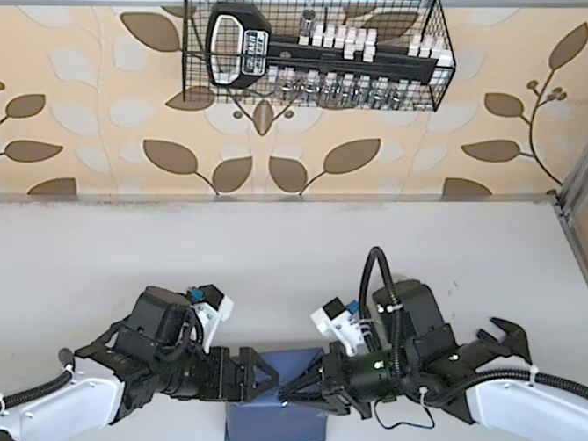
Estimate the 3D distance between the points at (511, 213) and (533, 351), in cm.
31.3
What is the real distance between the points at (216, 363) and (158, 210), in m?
0.488
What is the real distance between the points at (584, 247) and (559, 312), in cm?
22.3
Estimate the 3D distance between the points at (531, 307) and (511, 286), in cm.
4.6
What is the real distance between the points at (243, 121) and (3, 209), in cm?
48.5
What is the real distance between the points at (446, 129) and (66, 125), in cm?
66.7
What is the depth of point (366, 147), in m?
1.173
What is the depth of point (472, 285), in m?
1.100
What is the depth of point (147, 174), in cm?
121.8
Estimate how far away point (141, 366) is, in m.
0.681
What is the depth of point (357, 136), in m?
1.167
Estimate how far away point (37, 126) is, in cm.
113.6
